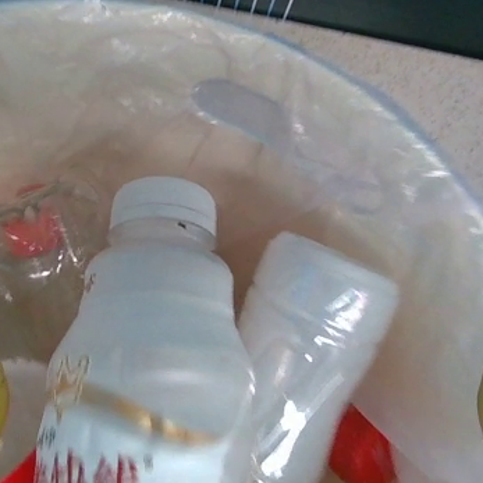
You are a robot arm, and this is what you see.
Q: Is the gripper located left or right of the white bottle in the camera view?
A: right
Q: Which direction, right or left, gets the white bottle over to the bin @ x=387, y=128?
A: right
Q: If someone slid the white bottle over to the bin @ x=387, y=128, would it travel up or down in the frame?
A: up
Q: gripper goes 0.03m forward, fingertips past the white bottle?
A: no
